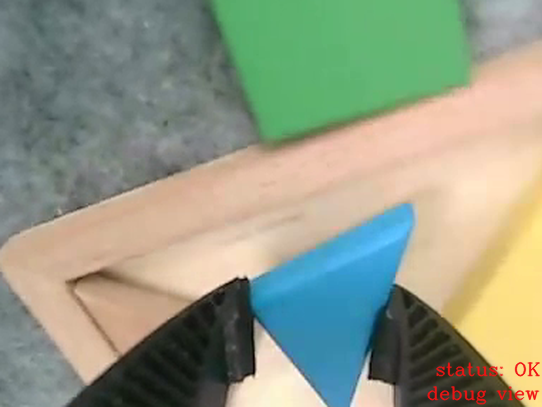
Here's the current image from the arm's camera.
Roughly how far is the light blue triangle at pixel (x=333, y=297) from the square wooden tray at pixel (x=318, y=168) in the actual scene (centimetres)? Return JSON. {"result_cm": 2.5}
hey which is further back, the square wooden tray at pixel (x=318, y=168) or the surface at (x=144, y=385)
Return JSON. {"result": "square wooden tray at pixel (x=318, y=168)"}
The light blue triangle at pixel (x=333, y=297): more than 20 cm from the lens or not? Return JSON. {"result": false}
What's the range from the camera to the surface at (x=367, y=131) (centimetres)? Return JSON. {"result_cm": 11.4}
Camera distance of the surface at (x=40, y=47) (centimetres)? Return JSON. {"result_cm": 11.7}
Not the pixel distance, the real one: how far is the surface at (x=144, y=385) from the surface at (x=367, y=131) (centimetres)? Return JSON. {"result_cm": 5.7}
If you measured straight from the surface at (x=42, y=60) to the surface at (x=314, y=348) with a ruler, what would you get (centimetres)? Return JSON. {"result_cm": 7.4}
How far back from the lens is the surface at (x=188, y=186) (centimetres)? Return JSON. {"result_cm": 12.6}
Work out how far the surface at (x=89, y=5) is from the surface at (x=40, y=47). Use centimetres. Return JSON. {"result_cm": 1.2}
